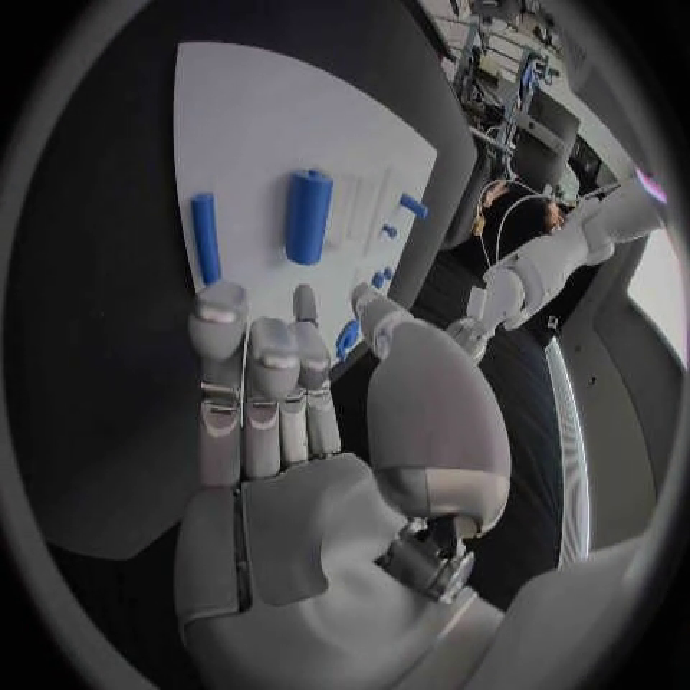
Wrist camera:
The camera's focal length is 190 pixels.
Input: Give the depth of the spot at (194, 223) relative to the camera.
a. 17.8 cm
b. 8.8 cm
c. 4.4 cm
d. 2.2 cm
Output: b. 8.8 cm
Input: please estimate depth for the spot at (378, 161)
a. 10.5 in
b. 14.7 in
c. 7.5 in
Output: c. 7.5 in
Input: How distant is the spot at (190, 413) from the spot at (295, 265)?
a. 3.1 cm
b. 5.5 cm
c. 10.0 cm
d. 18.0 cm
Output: d. 18.0 cm
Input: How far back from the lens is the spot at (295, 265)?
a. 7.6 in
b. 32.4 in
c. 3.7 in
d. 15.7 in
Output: a. 7.6 in
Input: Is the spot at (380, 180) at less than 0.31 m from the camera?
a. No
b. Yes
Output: b. Yes
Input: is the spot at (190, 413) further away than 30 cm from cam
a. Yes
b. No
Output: b. No
